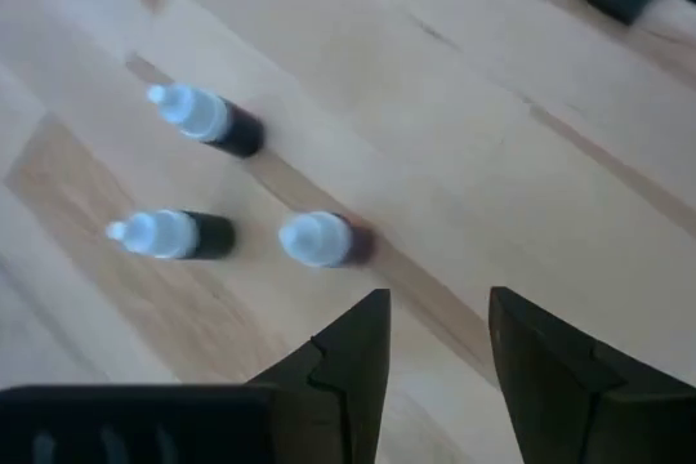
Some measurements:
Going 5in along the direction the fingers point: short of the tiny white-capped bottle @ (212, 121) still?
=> No
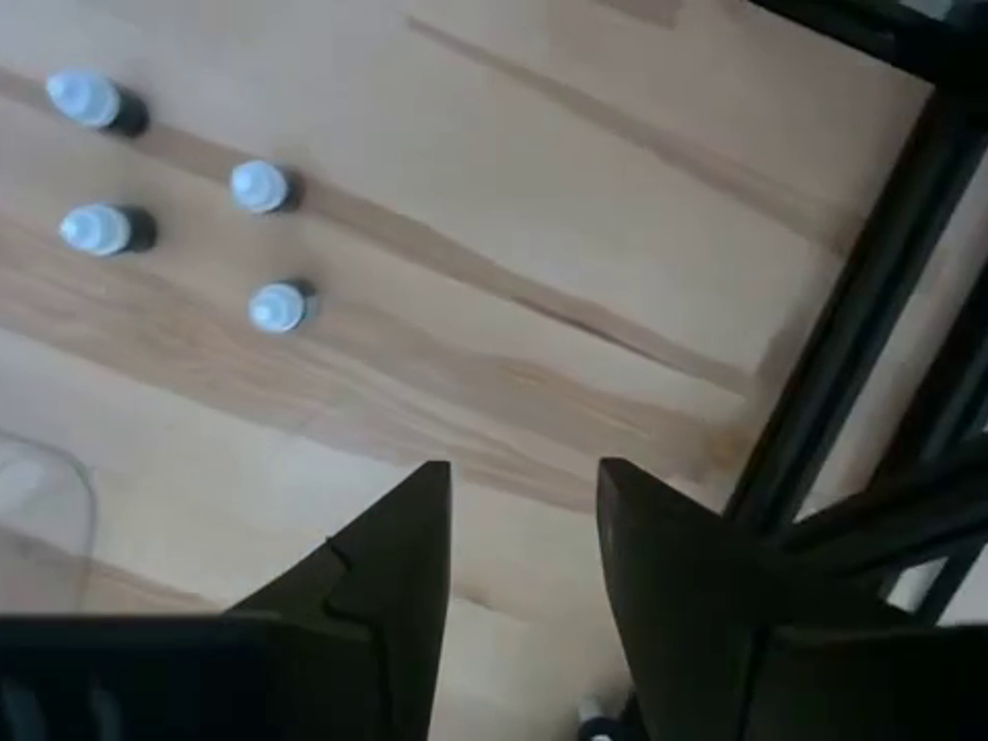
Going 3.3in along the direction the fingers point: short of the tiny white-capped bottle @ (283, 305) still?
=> Yes
